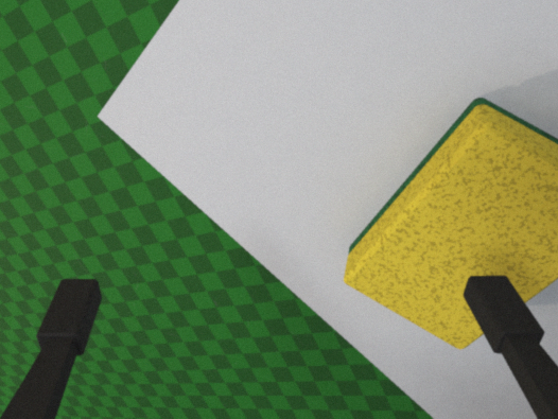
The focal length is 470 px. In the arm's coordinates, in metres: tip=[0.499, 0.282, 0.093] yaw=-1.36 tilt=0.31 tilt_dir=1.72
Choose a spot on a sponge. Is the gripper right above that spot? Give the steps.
Sponge: at (469, 223)
Spot straight below the gripper: (331, 138)
Error right in the picture ≈ 0.055 m
Error up in the picture ≈ -0.015 m
Picture right, in the arm's axes = (cos(yaw), sin(yaw)) = (cos(-1.36), sin(-1.36)) = (0.209, -0.978)
Picture up, in the arm's axes = (-sin(yaw), cos(yaw)) = (0.978, 0.209)
Move = error right × picture right + error up × picture up = 0.055 × (0.209, -0.978) + (-0.015) × (0.978, 0.209) = (-0.003, -0.057) m
New position = tip + move = (0.499, 0.282) + (-0.003, -0.057) = (0.496, 0.225) m
Length of the move = √((-0.003)² + (-0.057)²) = 0.057 m
Lined up (within 0.02 m)? 0.057 ≥ 0.02, so no
